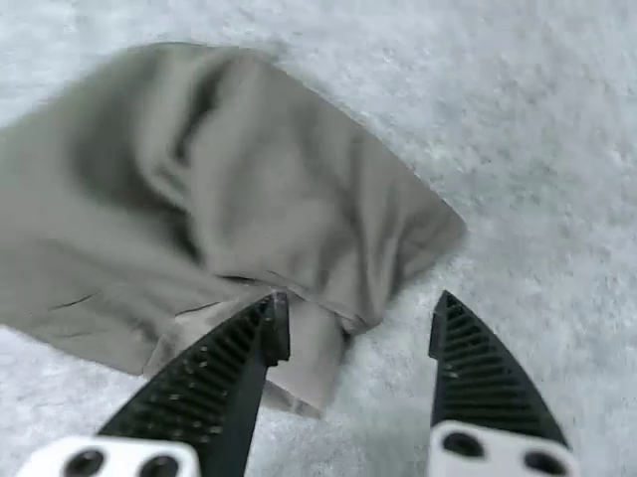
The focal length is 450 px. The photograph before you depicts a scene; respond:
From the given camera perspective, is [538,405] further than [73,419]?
No

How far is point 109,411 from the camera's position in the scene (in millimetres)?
262

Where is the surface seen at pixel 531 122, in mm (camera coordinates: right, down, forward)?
(128, -63, 259)

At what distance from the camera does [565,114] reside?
25.9cm

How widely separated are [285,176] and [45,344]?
0.165m

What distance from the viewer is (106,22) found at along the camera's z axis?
0.249 meters

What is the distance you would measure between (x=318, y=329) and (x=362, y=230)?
2.48 inches

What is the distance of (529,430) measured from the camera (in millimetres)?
79

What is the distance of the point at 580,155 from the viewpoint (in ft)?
0.852

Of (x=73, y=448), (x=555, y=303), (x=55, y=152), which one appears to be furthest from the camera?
(x=555, y=303)

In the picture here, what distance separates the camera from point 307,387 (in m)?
0.263

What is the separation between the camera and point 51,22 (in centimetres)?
24.8

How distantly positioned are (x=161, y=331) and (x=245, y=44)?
166 mm

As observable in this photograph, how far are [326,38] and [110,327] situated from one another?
0.654ft

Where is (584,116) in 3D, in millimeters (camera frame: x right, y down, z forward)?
(158, -66, 259)

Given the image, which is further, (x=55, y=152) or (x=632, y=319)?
(x=632, y=319)

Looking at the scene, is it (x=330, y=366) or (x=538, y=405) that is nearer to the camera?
(x=538, y=405)

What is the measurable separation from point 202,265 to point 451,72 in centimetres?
17.5

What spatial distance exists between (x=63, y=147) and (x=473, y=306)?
23.7 cm

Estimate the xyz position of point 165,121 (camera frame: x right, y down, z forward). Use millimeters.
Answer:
(-73, -57, 234)

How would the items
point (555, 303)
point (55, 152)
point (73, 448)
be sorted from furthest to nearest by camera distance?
point (555, 303) > point (55, 152) > point (73, 448)

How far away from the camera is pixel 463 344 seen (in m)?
0.105

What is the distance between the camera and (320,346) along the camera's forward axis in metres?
0.262
